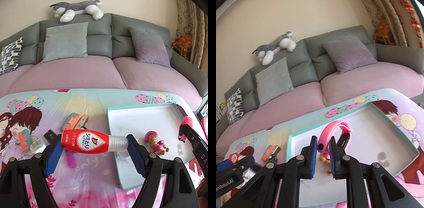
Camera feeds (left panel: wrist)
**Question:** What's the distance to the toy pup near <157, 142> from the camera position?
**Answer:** Around 226mm

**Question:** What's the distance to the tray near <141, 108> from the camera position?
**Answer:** Around 325mm

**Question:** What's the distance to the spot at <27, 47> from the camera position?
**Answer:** Around 700mm

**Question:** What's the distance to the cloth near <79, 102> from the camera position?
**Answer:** Around 346mm

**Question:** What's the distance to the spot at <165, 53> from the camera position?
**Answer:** Around 745mm

